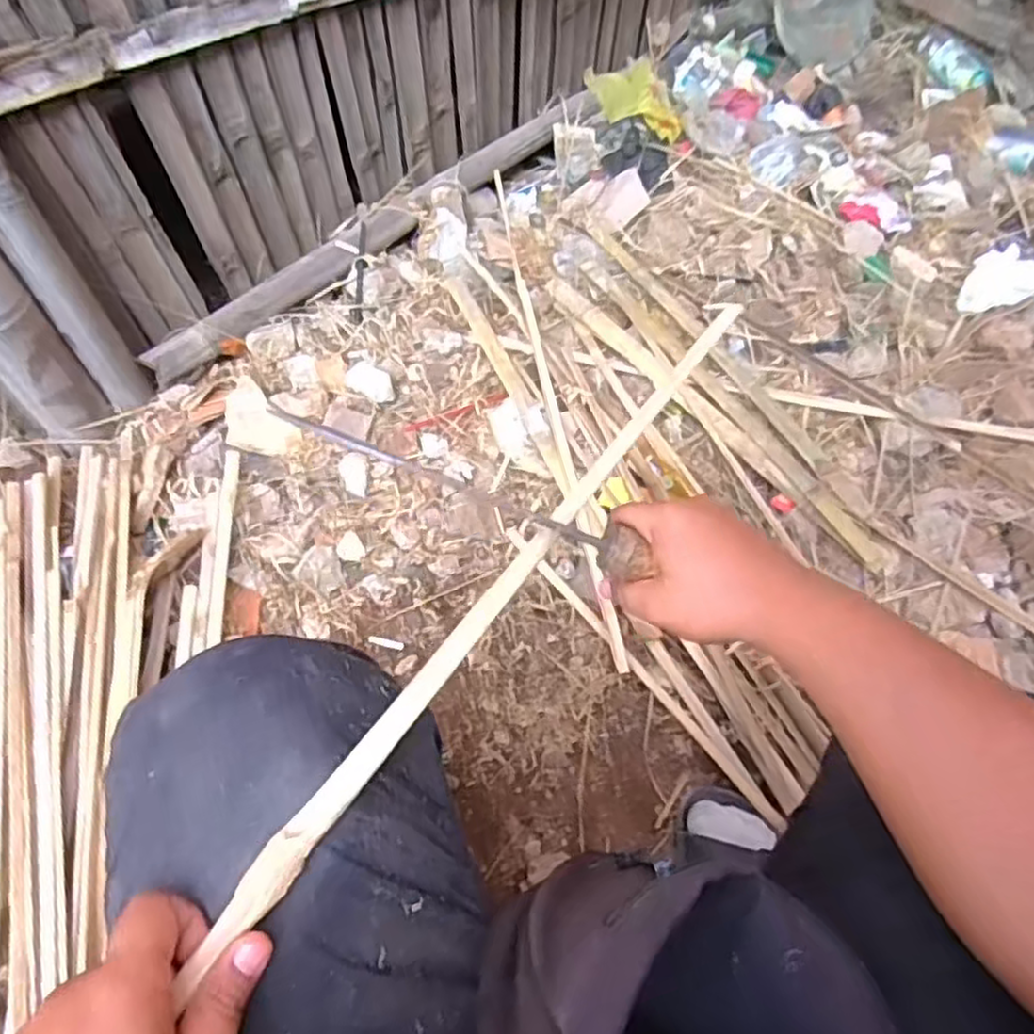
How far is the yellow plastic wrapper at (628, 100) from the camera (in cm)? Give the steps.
Opposite edges: (587, 71), (682, 135)
Physical size: about 19.6 cm
Size in the image = sqrt((682 - 587)^2 + (135 - 71)^2) = 115 px
Focal length: about 730 px
Depth = focal length * physical size / size in the image = 730 * 19.6 / 115 = 124.4 cm
